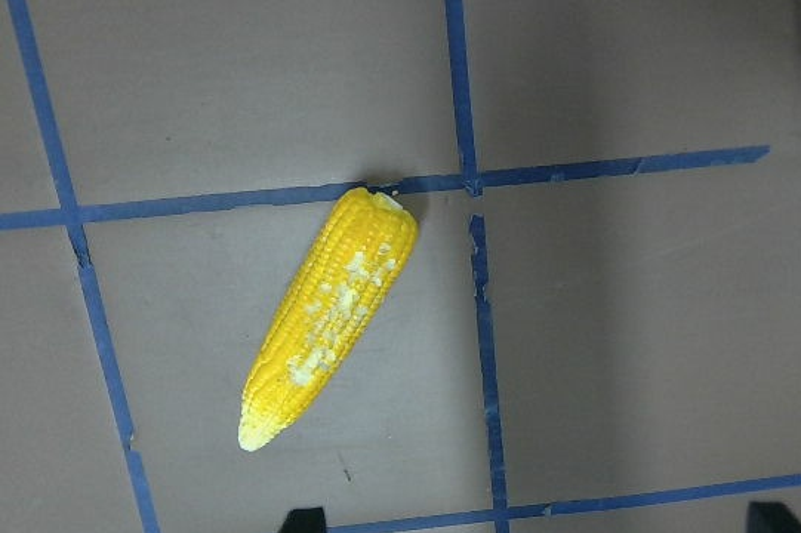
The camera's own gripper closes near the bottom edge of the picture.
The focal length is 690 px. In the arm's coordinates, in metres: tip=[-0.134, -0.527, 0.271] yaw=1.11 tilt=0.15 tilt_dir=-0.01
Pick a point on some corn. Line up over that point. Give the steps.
Corn: pixel (360, 250)
Spot straight below the gripper: (470, 258)
Error right in the picture ≈ -0.062 m
Error up in the picture ≈ 0.017 m
Picture right, in the arm's axes = (cos(yaw), sin(yaw)) = (cos(1.11), sin(1.11)) = (0.445, 0.896)
Picture up, in the arm's axes = (-sin(yaw), cos(yaw)) = (-0.896, 0.445)
Move = error right · picture right + error up · picture up = -0.062 · (0.445, 0.896) + 0.017 · (-0.896, 0.445) = (-0.043, -0.048) m
Target = tip + move = (-0.134, -0.527) + (-0.043, -0.048) = (-0.177, -0.575) m
Length of the move = √((-0.043)² + (-0.048)²) = 0.064 m
Lined up before the move (within 0.02 m)? 0.064 ≥ 0.02, so no
